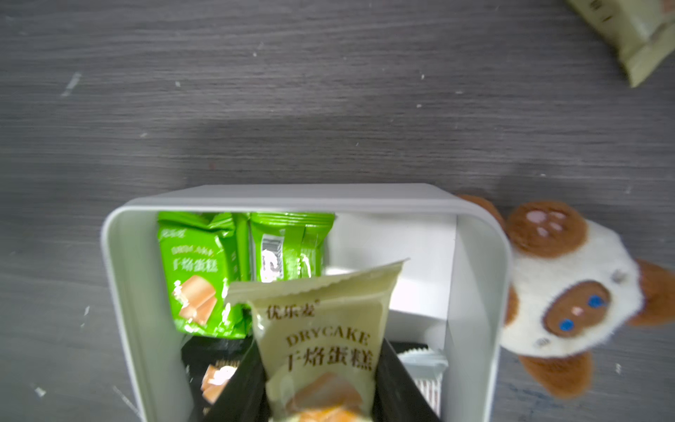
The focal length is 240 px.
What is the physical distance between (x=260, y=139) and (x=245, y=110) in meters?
0.019

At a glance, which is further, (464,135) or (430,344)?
(430,344)

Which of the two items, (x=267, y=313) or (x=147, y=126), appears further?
(x=147, y=126)

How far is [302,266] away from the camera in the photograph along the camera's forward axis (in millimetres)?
143

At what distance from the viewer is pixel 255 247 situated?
144mm

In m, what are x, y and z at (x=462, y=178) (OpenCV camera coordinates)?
(0.079, -0.019, 0.139)

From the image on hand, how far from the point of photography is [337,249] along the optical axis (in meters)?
0.156

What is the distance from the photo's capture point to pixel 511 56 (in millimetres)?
123

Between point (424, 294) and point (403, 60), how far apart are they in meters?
0.132

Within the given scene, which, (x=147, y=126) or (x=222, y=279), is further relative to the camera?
(x=147, y=126)

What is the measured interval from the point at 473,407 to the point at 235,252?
145mm

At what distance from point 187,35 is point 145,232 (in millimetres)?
115

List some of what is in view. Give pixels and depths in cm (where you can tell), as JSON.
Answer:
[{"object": "cream-yellow cookie packet", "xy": [321, 321]}, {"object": "plush toy", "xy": [570, 285], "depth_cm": 10.8}, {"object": "storage box", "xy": [292, 197]}, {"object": "black packet", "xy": [215, 368], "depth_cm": 15.0}]

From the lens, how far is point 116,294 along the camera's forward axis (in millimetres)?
118

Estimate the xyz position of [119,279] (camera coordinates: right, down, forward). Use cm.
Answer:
(-10.4, 3.1, 11.7)

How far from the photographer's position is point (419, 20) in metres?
0.126

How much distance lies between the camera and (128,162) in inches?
6.81

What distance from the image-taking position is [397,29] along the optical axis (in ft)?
0.421
